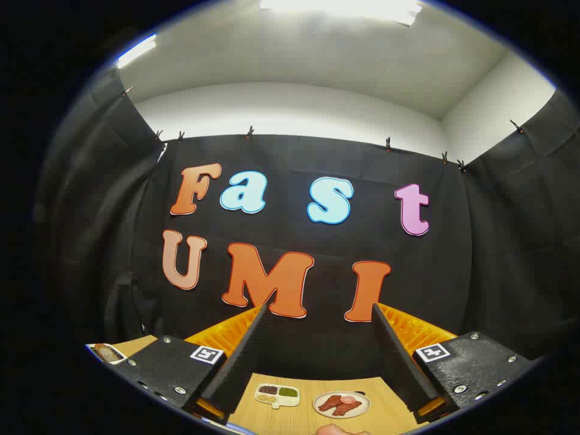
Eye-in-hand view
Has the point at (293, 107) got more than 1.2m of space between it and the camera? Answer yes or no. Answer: yes
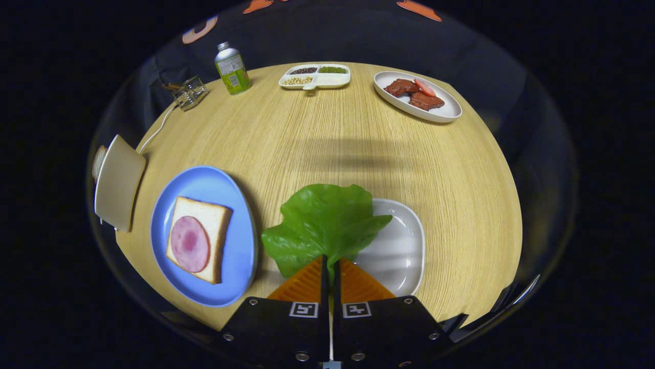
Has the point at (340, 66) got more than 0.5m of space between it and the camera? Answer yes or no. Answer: no
